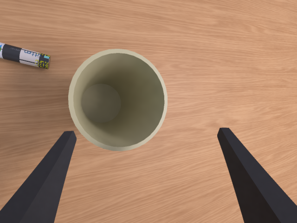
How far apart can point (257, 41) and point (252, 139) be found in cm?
18.5

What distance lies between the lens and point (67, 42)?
19.5cm

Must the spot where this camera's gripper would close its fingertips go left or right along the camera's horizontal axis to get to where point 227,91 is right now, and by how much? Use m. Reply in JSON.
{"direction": "right", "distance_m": 0.138}

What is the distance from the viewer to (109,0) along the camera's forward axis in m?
0.214

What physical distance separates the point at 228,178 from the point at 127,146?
0.252 metres

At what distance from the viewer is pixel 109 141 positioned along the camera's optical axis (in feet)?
0.456

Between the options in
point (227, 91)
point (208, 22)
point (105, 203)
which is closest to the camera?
point (105, 203)

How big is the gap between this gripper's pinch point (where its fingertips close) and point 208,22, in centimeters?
25.7

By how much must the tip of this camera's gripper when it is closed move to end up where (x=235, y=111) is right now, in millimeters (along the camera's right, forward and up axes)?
(155, 211, 13)

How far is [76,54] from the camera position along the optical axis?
20.0 centimetres

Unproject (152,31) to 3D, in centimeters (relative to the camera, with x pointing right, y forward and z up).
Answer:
(0.5, 23.9, 10.9)

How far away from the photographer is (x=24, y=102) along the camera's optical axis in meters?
0.180

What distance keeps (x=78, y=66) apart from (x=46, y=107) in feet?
0.186

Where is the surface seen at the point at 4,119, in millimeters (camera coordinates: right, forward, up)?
(-142, 173, -8)

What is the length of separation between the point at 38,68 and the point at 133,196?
19.2cm

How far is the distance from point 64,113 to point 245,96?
0.986 feet

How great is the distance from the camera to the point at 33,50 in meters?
0.182

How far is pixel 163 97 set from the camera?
0.475 feet

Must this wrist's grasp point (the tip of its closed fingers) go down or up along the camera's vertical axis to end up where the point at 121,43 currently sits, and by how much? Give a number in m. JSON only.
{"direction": "up", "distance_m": 0.098}

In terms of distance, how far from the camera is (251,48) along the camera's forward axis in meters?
0.326

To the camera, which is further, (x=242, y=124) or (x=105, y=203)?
(x=242, y=124)

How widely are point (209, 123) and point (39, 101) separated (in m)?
0.240

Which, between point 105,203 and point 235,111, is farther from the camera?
point 235,111

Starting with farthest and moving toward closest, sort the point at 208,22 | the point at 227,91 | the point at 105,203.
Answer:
the point at 227,91, the point at 208,22, the point at 105,203

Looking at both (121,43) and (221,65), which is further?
(221,65)

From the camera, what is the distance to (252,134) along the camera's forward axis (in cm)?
33.2

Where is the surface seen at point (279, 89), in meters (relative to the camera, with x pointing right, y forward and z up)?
(0.275, 0.366, 0.047)
